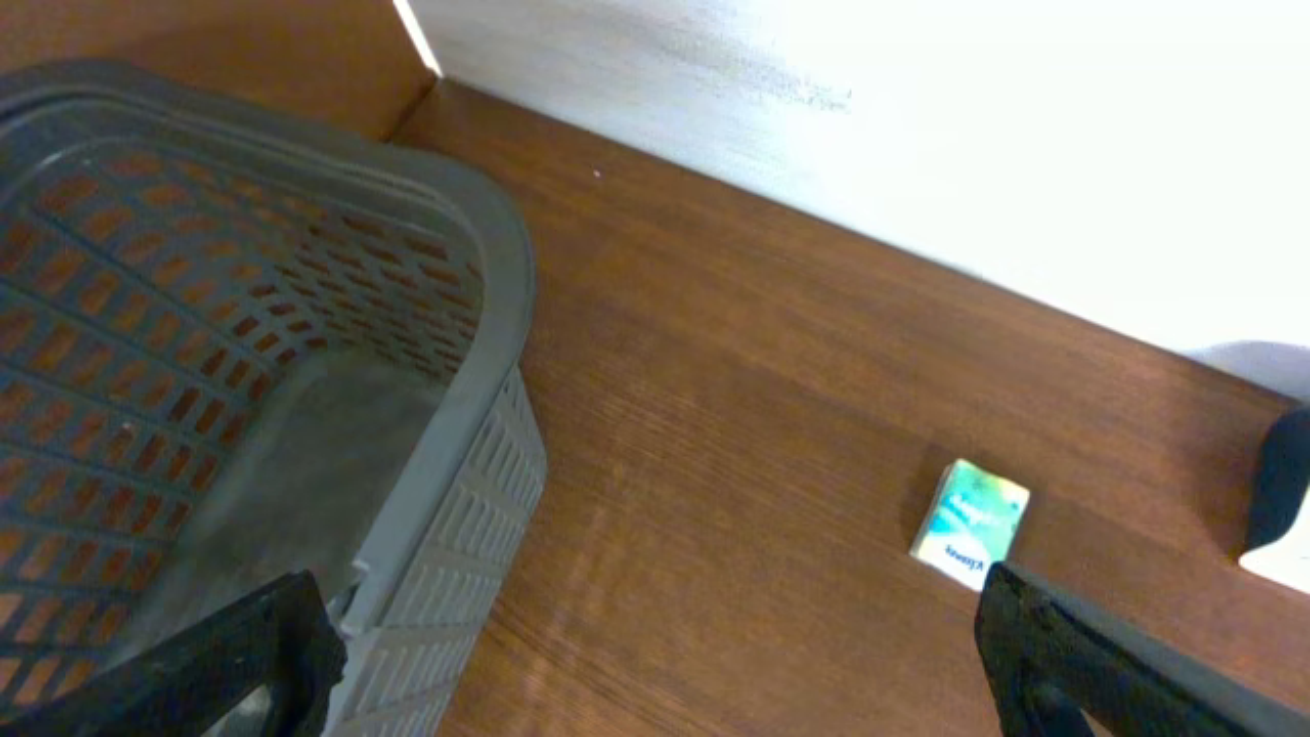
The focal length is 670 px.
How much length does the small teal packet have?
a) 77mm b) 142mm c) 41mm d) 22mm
a
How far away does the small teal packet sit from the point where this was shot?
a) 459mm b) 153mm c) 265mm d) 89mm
a
